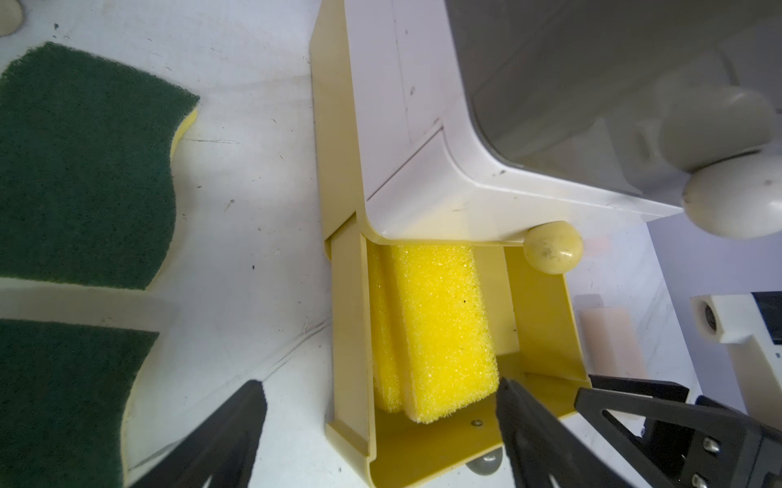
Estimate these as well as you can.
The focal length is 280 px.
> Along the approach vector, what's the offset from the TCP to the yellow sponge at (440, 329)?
7.2 centimetres.
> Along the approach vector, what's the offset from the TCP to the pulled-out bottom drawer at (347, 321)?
6.6 centimetres.
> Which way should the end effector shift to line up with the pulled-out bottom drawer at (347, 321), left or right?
Left.
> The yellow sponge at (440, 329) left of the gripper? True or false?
False.
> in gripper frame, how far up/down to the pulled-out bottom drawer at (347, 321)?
Down 2.9 centimetres.
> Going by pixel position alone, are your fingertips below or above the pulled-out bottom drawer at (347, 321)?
Below.
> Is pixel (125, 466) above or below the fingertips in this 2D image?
Below.
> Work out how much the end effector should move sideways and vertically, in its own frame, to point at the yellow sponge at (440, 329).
Right 3.6 centimetres; down 4.2 centimetres.
